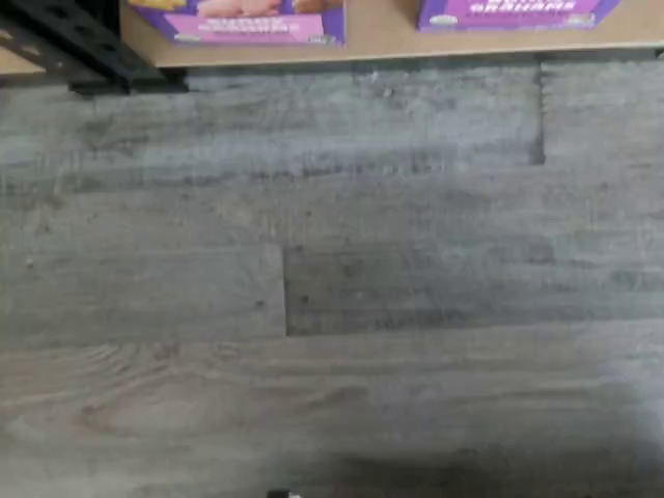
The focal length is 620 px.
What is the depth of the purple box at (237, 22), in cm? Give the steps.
Real span ≈ 13.7 cm
Endpoints: (148, 22), (344, 22)
Apparent span = 344 - 148 = 196 px
Distance = focal length × real span / apparent span = 620 × 13.7 / 196 = 43.3 cm
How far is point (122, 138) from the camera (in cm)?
58.3
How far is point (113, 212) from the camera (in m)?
0.585
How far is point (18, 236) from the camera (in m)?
0.590
